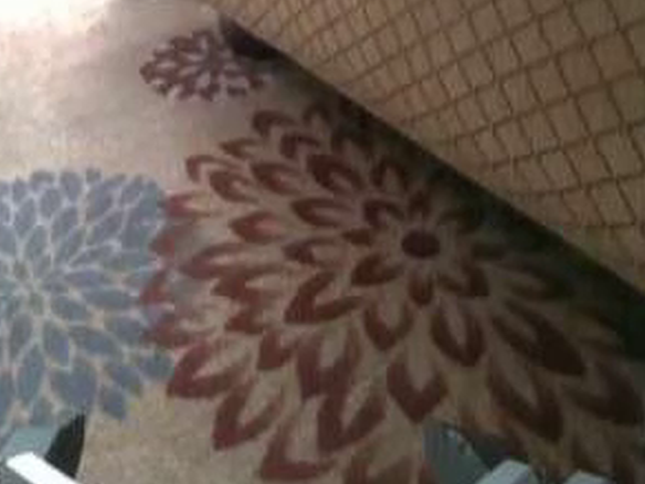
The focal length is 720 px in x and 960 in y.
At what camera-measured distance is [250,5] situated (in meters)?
0.924

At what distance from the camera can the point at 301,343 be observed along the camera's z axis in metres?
0.638

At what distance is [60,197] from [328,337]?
35.5 cm

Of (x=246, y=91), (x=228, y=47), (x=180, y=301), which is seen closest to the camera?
(x=180, y=301)

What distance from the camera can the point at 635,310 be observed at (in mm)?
671

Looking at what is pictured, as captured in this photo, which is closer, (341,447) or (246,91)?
(341,447)

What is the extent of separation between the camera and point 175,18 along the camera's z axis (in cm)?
115.8

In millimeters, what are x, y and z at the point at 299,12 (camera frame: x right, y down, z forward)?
(-29, -201, 838)

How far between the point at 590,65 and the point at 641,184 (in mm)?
76

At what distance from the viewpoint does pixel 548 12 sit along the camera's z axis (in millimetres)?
591

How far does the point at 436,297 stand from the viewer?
0.681m

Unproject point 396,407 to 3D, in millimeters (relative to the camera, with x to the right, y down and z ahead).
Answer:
(56, 98, 589)

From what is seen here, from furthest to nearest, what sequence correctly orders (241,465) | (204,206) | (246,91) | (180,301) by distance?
(246,91), (204,206), (180,301), (241,465)

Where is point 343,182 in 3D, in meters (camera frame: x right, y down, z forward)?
(0.020, -0.050, 0.816)

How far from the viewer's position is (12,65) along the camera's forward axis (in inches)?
41.45

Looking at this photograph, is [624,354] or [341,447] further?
[624,354]

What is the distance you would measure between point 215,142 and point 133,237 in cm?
17.2

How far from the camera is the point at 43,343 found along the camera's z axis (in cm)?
63.3

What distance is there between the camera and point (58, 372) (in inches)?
23.91

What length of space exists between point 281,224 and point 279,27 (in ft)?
0.724

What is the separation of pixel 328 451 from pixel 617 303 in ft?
0.952

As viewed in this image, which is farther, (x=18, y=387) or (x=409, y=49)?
(x=409, y=49)

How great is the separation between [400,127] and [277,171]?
15.0 centimetres
